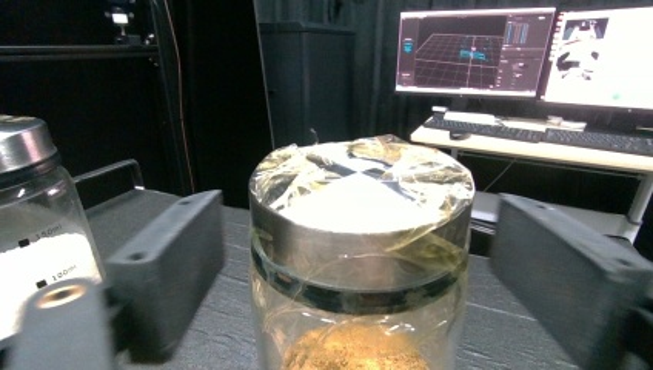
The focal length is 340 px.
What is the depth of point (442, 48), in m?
1.665
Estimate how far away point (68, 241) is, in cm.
16.6
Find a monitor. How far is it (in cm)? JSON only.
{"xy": [470, 51], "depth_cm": 162.5}
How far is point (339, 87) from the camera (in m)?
1.924
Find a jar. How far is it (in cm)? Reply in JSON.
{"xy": [48, 252], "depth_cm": 15.7}
